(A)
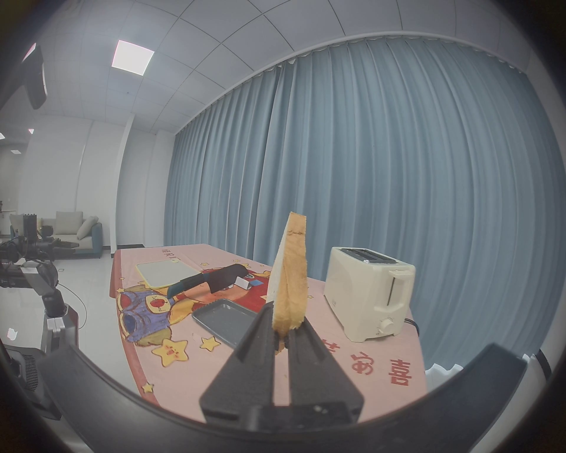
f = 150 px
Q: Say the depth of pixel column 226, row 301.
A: 0.347 m
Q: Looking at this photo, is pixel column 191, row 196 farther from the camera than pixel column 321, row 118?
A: Yes
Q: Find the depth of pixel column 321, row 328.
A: 0.290 m
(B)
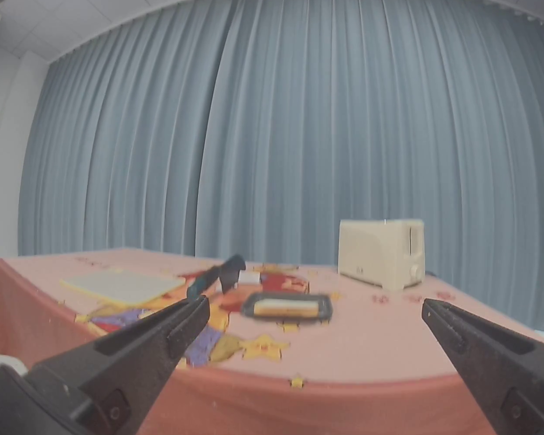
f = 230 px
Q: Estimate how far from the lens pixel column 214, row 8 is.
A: 1.478 m
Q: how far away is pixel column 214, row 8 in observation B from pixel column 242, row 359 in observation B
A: 2.352 m
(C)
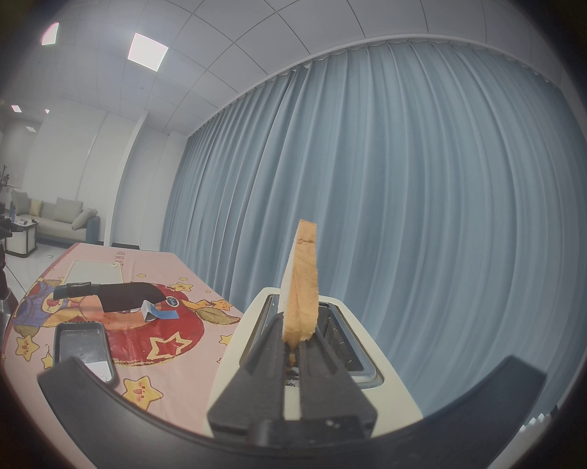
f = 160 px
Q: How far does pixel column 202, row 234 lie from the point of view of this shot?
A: 1.620 m
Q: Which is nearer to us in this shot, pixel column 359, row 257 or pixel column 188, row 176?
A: Pixel column 359, row 257
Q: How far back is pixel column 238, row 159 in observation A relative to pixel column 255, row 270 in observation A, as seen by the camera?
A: 0.929 m
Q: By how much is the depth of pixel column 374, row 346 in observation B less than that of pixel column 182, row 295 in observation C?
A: 0.150 m
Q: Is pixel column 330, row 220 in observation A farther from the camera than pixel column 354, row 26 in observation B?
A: No
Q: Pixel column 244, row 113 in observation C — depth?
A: 1.603 m
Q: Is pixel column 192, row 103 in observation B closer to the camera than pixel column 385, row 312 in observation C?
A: No
